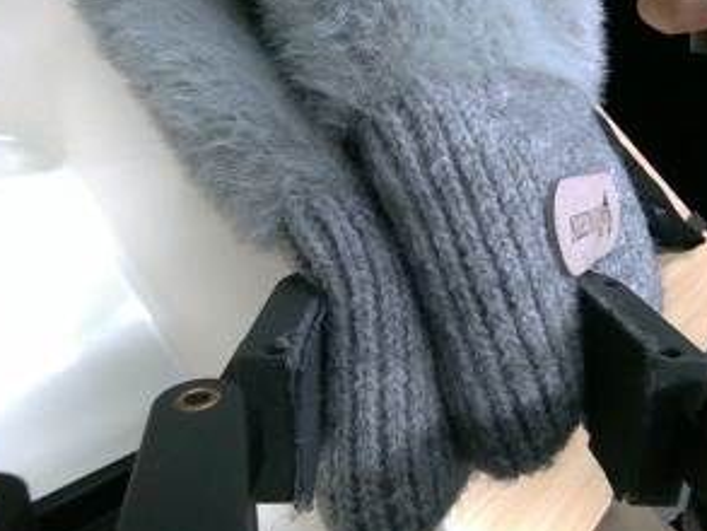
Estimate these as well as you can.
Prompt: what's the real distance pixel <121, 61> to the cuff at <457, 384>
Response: 7.9 centimetres

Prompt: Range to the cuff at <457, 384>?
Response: 8.3 centimetres

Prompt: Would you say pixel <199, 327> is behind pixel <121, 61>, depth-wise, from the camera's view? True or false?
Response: true

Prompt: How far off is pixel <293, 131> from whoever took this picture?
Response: 9.3 centimetres

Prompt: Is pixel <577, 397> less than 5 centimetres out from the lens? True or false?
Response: false

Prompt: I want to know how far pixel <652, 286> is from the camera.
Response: 11.1 centimetres

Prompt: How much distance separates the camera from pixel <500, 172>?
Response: 8.5 centimetres

